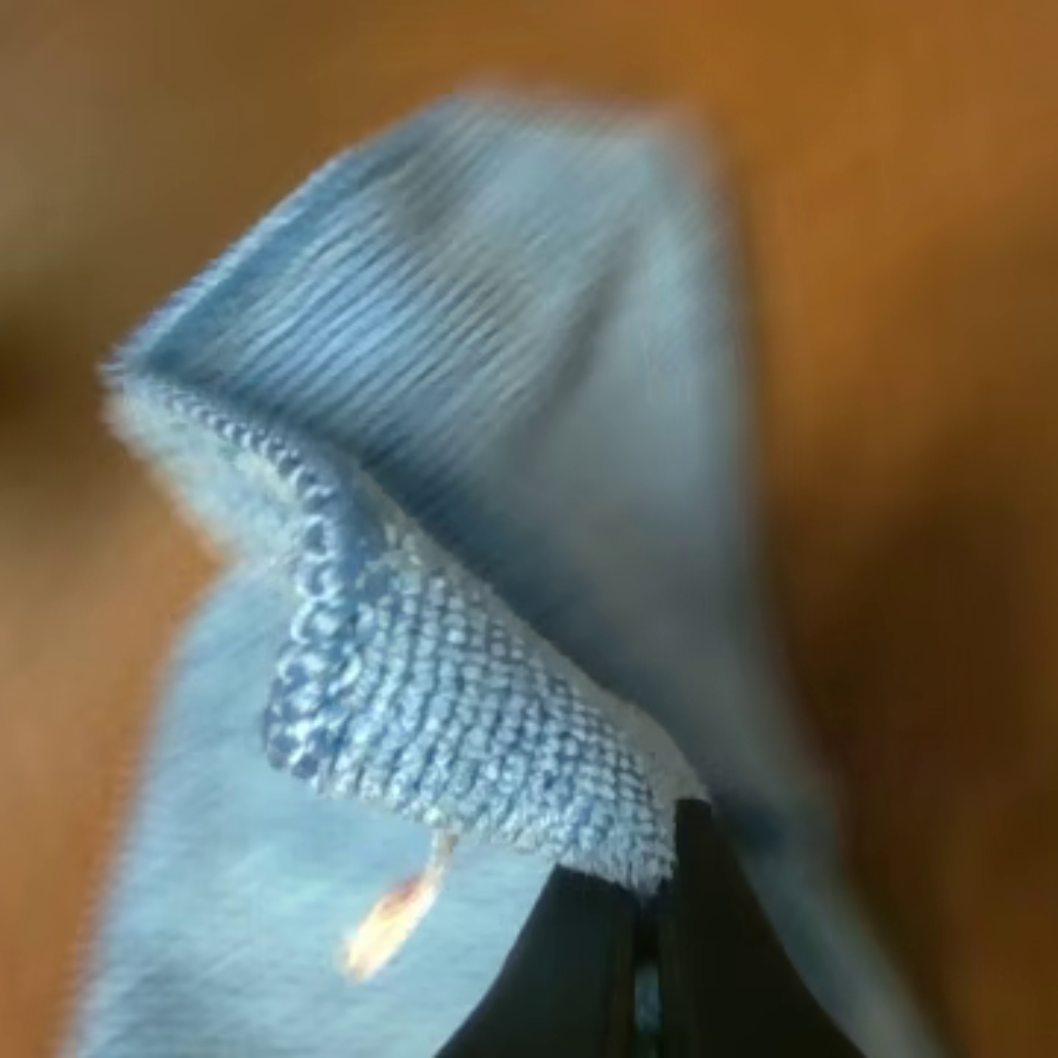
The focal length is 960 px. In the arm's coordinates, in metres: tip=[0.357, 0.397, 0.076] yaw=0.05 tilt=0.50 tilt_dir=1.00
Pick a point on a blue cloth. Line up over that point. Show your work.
Blue cloth: pixel (498, 501)
Where the gripper would land: (492, 701)
Offset right in the picture: about 0.000 m
Offset up in the picture: about 0.037 m
Picture right, in the arm's axes = (cos(yaw), sin(yaw)) = (cos(0.05), sin(0.05)) = (0.999, 0.050)
Picture up, in the arm's axes = (-sin(yaw), cos(yaw)) = (-0.050, 0.999)
Move = offset right * picture right + offset up * picture up = 0.000 * (0.999, 0.050) + 0.037 * (-0.050, 0.999) = (-0.002, 0.037) m
Goal = tip + move = (0.357, 0.397) + (-0.002, 0.037) = (0.355, 0.434) m
Length of the move = sqrt((-0.002)^2 + 0.037^2) = 0.037 m
Lined up before the move (within 0.02 m)? 0.037 >= 0.02, so no
